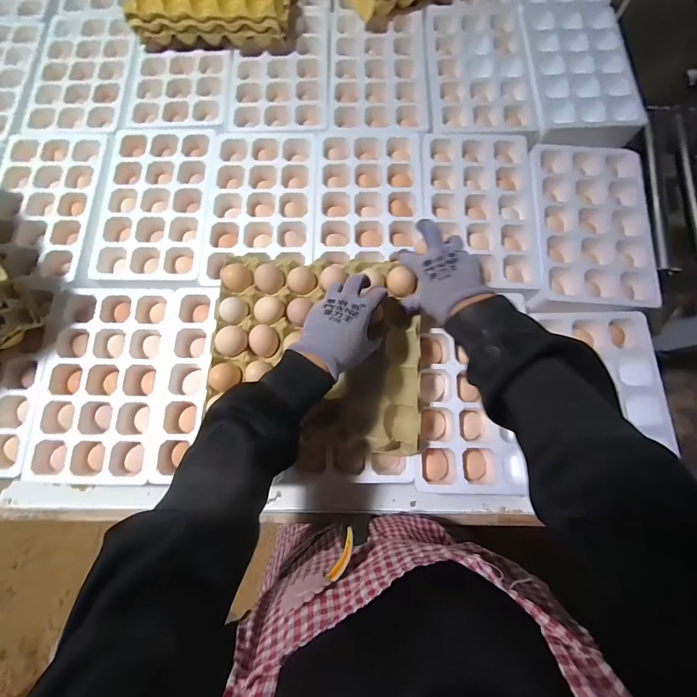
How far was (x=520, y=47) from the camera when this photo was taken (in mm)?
664

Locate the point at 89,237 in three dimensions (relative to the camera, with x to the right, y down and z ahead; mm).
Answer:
(-445, -190, 562)

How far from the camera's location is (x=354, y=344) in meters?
0.357

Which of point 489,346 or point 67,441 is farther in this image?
point 67,441

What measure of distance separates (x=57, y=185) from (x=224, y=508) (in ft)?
2.262

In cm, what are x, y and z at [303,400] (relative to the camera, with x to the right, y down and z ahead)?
(-4.5, 5.2, 32.7)

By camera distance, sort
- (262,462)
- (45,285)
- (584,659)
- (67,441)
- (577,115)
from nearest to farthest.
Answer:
1. (584,659)
2. (262,462)
3. (67,441)
4. (45,285)
5. (577,115)

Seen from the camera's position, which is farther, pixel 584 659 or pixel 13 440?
pixel 13 440

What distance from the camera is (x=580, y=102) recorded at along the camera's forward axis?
0.629m

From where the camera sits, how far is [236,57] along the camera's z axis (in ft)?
2.152

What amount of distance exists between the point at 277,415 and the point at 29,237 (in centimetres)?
62.1

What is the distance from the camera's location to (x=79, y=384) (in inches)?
20.02

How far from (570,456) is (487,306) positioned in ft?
0.501

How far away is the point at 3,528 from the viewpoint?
1.327m

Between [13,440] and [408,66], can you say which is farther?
[408,66]

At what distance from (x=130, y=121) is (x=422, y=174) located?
56.0cm

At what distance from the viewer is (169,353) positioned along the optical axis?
1.679ft

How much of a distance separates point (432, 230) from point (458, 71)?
489 millimetres

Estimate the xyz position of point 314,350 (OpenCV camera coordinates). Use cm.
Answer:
(-3.5, 0.2, 33.8)

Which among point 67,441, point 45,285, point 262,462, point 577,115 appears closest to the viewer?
point 262,462

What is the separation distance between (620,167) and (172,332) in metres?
0.845

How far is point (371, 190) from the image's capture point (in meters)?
0.573

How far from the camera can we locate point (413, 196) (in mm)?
574
